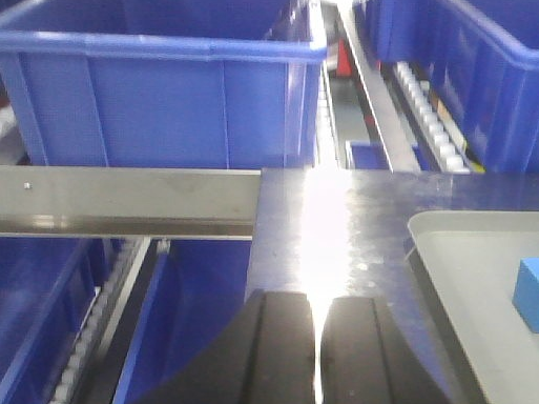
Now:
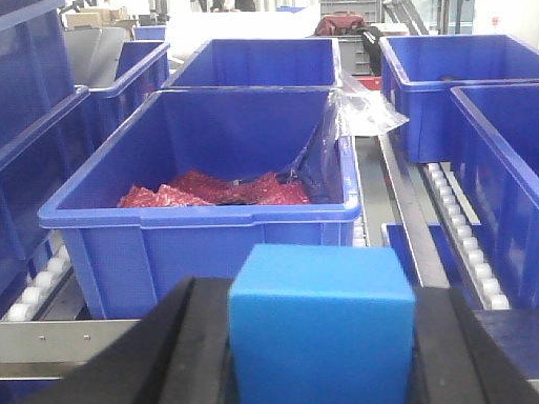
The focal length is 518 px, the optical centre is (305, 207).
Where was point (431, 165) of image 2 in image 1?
[400, 64]
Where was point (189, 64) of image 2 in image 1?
out of view
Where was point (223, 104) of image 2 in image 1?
out of view
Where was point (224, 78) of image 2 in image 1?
out of view
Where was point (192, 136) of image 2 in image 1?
[149, 11]
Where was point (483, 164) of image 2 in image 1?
[455, 46]
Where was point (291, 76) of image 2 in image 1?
out of view
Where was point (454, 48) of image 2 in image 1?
out of view
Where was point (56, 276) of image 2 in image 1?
out of view
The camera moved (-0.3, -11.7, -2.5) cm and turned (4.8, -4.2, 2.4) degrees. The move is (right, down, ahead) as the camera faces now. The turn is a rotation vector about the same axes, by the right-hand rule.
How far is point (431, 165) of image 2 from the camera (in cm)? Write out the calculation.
In image 1: (400, 64)
Lens distortion: small
Without the rotation = (400, 64) rotated by (-4.8, 4.2, -2.4) degrees = (432, 103)
Shift in y = 103 - 165 = -62 px
Pixels from centre = 103 - 207 = -104 px
Depth = (focal length * move down - pixels from centre * move ahead) / shift = (518 * (-11.7) - (-104) * (-2.5)) / (-62) = (-6060.6 - 260) / (-62) = -6320.6 / (-62) = 101.9 cm
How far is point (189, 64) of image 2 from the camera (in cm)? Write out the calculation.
In image 1: out of view, so can't triangulate
Estimated depth ≈ 112.5 cm
